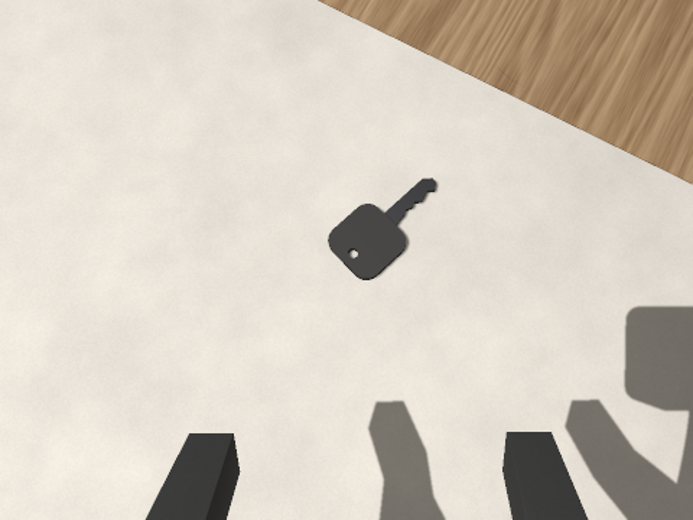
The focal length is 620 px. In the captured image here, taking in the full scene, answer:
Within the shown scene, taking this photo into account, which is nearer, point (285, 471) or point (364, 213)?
point (285, 471)

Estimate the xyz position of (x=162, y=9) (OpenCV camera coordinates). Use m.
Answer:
(-0.081, -0.111, 0.281)

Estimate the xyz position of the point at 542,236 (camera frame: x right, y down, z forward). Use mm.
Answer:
(79, -10, 247)

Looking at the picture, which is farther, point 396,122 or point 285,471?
point 396,122

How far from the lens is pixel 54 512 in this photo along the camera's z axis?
0.751ft

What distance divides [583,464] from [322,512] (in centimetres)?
9.7

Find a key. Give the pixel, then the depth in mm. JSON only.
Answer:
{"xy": [376, 233], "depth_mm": 247}

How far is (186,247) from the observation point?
252mm

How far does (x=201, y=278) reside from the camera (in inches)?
9.79

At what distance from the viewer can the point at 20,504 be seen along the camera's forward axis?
23.0 cm

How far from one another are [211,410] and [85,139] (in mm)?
125

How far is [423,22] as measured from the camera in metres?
0.274

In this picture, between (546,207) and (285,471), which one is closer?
(285,471)

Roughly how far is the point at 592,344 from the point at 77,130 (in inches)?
8.92

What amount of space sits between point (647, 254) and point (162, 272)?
7.61 inches

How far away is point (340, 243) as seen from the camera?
9.70 inches

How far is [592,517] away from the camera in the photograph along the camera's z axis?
0.219m

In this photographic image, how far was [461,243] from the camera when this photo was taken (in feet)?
0.812
